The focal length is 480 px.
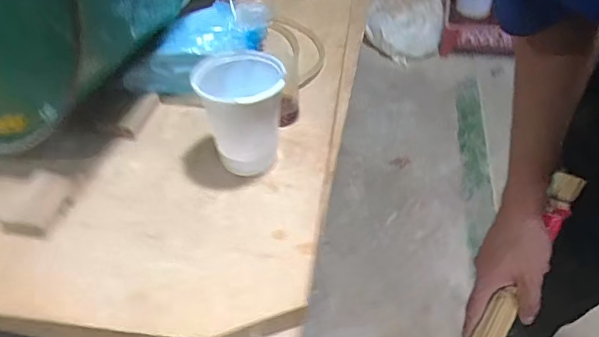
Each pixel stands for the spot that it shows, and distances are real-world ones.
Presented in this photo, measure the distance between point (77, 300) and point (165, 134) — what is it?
282mm

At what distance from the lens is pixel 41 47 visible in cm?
61.1

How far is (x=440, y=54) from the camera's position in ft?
7.178

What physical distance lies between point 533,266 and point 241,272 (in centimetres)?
32.8

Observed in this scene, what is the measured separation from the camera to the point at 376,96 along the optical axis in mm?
1913

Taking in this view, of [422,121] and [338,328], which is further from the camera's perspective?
[422,121]

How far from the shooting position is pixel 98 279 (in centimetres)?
54.1

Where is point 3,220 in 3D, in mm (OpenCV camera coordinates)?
(-364, 63, 589)

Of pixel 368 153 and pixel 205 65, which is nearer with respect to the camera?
pixel 205 65

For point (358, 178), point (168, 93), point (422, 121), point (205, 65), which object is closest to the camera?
point (205, 65)

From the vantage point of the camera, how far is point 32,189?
2.032ft

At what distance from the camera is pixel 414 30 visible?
205.3cm

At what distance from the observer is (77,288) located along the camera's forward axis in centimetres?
53.3

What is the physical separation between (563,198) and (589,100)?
0.385 feet

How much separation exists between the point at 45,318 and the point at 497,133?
5.639ft

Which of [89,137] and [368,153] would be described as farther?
[368,153]

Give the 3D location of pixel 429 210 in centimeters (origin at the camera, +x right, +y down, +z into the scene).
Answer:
(43.3, 13.9, 159.7)

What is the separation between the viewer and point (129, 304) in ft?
1.672

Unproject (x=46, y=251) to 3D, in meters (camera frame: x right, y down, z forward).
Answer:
(-0.305, 0.100, 0.578)

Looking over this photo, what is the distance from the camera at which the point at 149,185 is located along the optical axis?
0.642 metres

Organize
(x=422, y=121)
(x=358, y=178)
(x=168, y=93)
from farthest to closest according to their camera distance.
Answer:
(x=422, y=121) > (x=358, y=178) > (x=168, y=93)

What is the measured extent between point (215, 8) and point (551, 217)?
611 mm

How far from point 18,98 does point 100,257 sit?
33.1 centimetres
